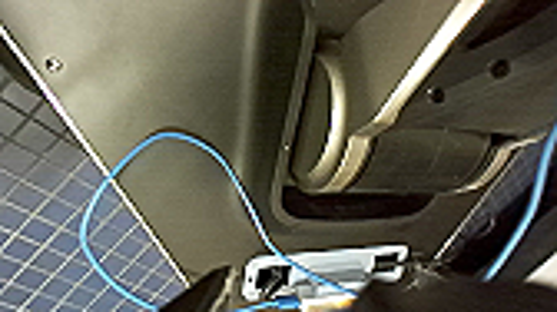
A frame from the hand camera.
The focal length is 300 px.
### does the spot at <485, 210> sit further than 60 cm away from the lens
Yes

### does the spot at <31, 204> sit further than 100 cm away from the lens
No

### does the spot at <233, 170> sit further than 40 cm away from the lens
No

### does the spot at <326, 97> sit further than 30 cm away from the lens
No

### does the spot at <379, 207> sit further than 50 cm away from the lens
No

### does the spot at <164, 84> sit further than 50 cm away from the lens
No

